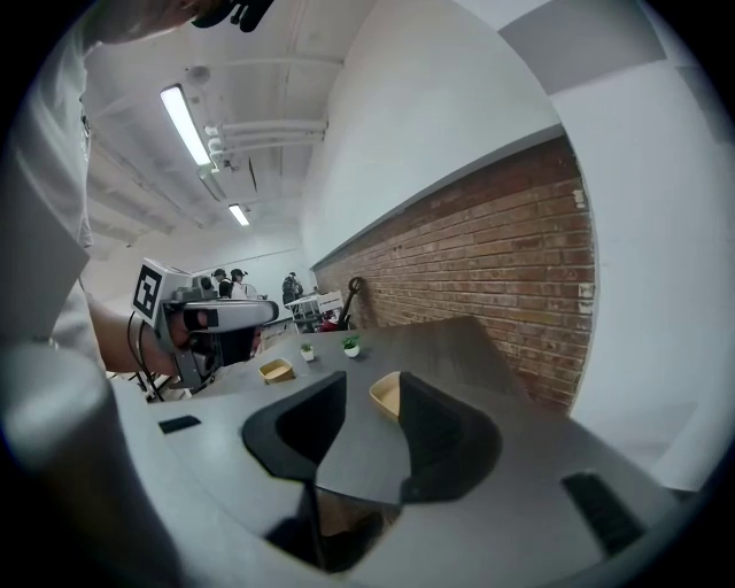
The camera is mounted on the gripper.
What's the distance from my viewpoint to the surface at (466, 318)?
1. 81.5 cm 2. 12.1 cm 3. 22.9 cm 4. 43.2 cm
1.
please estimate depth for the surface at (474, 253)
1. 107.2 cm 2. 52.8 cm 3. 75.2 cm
3.
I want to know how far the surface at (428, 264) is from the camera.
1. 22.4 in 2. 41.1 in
2.
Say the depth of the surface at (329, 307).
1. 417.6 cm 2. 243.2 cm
2.
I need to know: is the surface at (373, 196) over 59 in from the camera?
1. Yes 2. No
2.
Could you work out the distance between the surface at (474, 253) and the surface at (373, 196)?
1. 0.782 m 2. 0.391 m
1.
